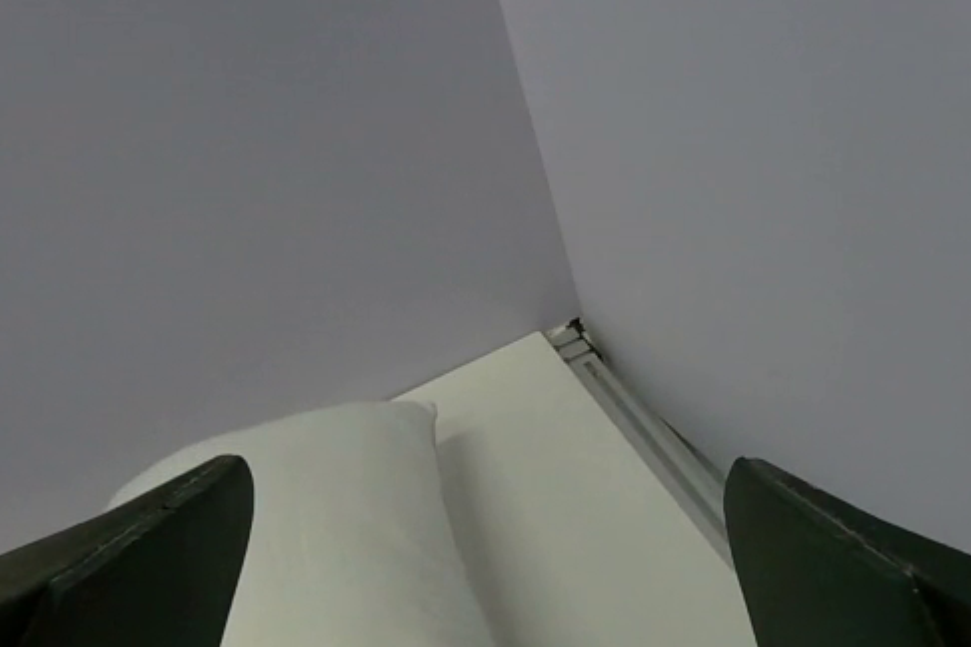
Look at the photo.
**To get my fingers lined up with the pillow near 332,644, which way and how far do I move sideways?**
Seen from the wrist camera, the pillow near 332,644 is offset from the fingertips by 8.9 cm to the left.

**what's the forward distance to the pillow near 332,644 from the fingertips along the approach axis**
In the gripper's forward direction, the gap from the tips to the pillow near 332,644 measures 9.2 cm.

